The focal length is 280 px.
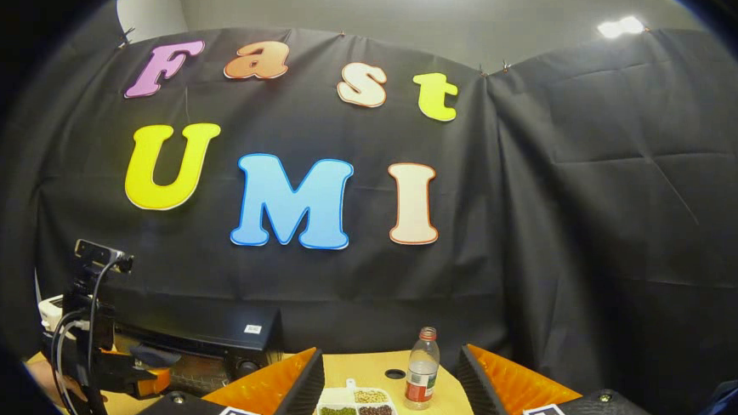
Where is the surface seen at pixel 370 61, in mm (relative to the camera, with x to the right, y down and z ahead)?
(-7, -632, 910)

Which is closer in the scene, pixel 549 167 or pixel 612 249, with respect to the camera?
pixel 612 249

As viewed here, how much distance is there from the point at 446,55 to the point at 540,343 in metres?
1.398

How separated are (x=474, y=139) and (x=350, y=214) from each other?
1.913 ft

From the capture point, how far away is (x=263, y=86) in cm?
78.4

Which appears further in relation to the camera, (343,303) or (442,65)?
(442,65)

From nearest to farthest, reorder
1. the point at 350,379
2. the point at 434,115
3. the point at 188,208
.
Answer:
the point at 350,379 → the point at 188,208 → the point at 434,115

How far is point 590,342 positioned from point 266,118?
4.323ft

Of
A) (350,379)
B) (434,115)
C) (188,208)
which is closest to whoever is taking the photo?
(350,379)

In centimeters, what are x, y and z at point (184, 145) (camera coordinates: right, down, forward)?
(-57.5, -23.5, 69.5)

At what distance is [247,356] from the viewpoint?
1.143ft

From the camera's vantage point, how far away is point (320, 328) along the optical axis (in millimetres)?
698

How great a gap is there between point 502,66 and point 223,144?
4.301 feet

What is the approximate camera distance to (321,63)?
2.784 ft

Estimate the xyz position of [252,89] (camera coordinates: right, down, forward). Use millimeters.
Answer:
(-388, -449, 774)

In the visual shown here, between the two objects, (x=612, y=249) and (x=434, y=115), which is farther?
(x=434, y=115)

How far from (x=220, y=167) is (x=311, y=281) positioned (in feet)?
1.527

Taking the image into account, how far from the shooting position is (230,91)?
2.475 ft

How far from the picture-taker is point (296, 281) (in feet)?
2.373

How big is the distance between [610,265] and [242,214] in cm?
110.6

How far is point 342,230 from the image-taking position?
774mm

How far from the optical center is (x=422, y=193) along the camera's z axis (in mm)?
846

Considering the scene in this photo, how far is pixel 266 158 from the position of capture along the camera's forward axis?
756 millimetres
